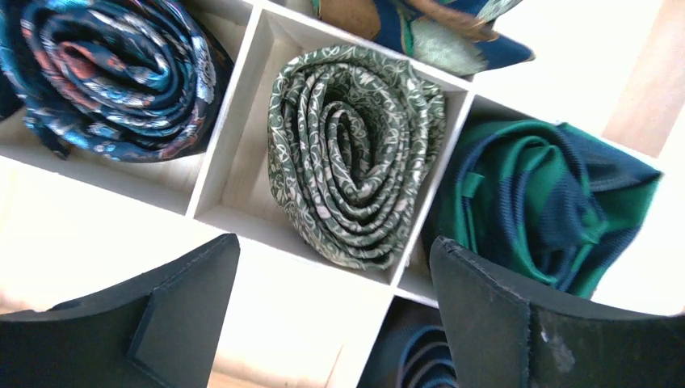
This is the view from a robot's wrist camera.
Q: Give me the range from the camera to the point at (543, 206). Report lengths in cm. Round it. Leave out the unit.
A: 16
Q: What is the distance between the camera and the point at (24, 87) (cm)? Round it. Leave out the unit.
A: 14
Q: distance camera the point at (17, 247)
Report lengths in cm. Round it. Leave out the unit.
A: 21
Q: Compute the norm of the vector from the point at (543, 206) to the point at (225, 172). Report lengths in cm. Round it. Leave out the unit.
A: 17
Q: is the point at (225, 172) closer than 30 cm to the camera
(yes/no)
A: Yes.
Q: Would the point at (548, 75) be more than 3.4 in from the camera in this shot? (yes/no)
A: Yes.
